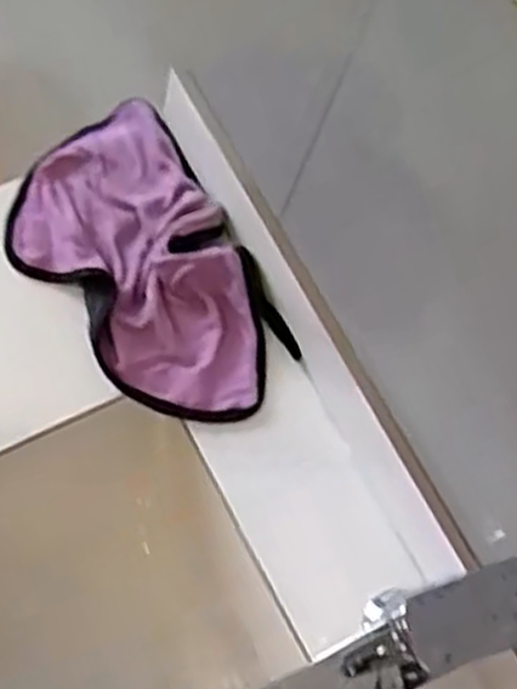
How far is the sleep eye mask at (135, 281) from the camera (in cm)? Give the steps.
Edge pixels: (58, 145), (241, 422)
True size ≈ 23.2 cm
Size in pixels = sqrt((241 - 58)^2 + (422 - 145)^2) = 332 px
Focal length ≈ 940 px
Depth = focal length * true size / size in pixels = 940 * 23.2 / 332 = 65.7 cm
